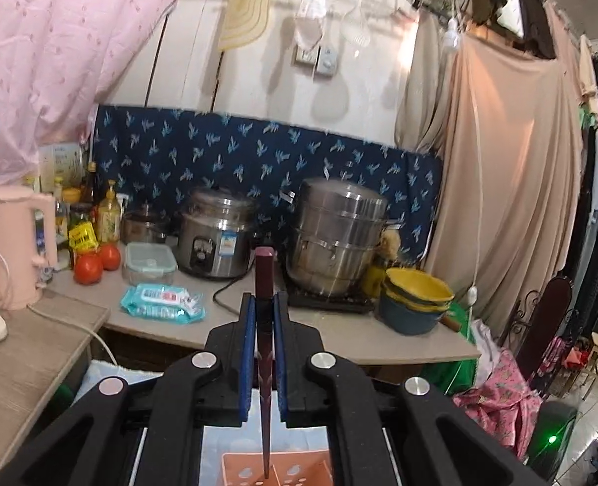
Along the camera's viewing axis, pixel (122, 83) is 0.986 meters out.
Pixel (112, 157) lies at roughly 1.004 meters from the camera.
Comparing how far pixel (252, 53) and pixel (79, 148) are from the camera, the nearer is pixel (79, 148).
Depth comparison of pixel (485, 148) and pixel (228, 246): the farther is pixel (485, 148).
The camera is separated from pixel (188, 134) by 1.020 meters.
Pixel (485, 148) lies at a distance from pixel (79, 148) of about 1.643 meters.
